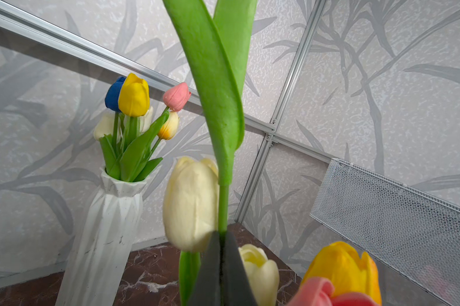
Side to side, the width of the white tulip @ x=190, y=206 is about 3cm.
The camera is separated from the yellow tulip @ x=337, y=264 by 9cm.
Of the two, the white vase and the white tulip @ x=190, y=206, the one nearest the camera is the white tulip.
